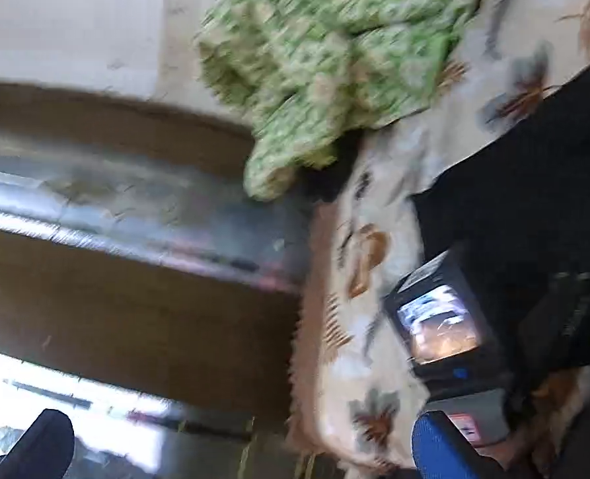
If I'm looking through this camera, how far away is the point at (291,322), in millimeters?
1299
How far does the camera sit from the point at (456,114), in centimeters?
54
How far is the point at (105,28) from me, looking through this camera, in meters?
1.12
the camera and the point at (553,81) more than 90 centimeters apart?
no
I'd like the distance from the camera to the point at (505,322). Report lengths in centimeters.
22
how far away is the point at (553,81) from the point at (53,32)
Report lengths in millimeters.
1443
